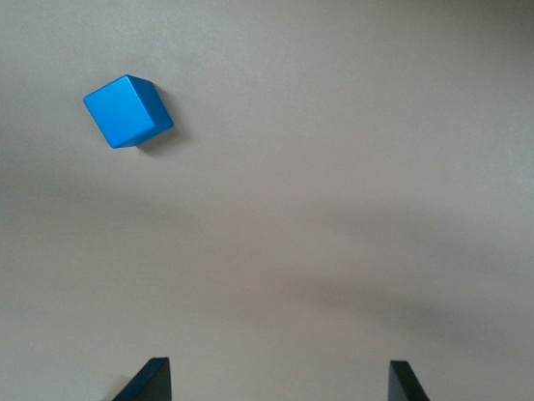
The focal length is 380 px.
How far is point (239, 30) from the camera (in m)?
0.36
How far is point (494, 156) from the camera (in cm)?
39.9
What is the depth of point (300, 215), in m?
0.41
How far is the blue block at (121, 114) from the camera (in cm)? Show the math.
Real size ≈ 6.4 cm
Opposite edges: (99, 127), (158, 95)
Size in the image = √((158 - 99)² + (127 - 95)²) = 67 px
Depth = focal length · real size / size in the image = 380 · 6.4 / 67 = 36.3 cm
